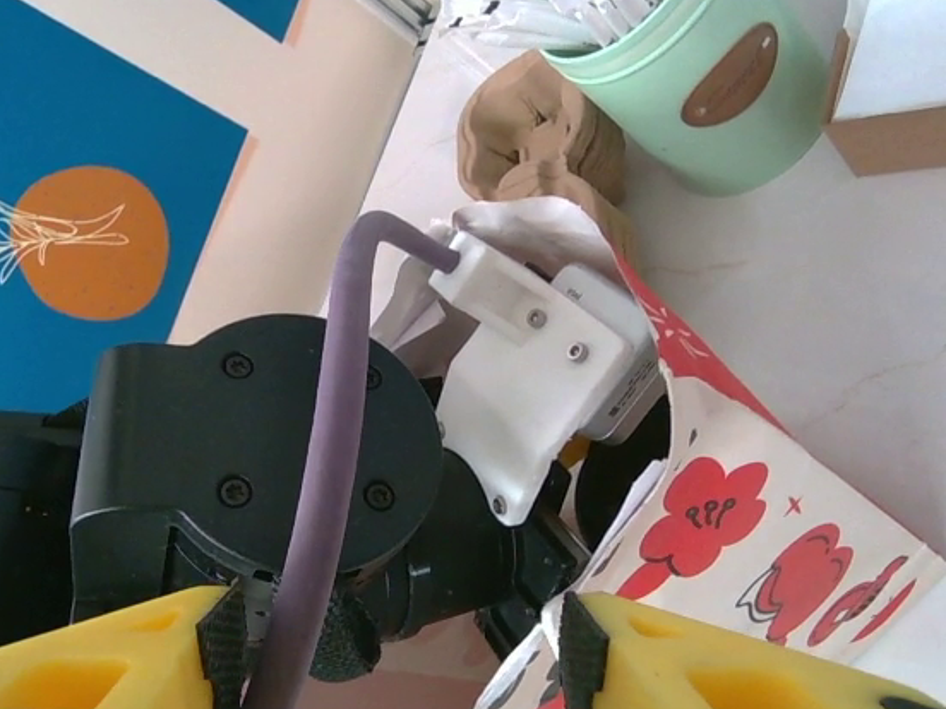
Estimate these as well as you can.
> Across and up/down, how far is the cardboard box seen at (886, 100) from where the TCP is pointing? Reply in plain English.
Just 23.6 cm right and 4.7 cm up.
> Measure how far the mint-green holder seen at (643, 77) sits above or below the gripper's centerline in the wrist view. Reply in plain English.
Move 5.6 cm up.
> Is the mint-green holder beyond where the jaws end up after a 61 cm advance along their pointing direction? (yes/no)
No.
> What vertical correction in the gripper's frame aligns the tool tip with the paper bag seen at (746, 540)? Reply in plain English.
You'd move 5.6 cm down.
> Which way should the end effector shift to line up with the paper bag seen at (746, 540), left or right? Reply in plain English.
It's right for the paper bag.
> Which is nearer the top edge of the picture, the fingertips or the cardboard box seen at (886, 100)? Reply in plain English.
The cardboard box seen at (886, 100) is closer to the top edge than the fingertips.
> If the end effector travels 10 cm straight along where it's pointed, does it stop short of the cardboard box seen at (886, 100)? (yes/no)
Yes.
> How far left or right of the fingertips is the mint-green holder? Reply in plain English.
About 12.5 cm right, I think.
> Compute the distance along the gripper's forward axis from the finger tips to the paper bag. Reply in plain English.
I'd say 8.3 cm.
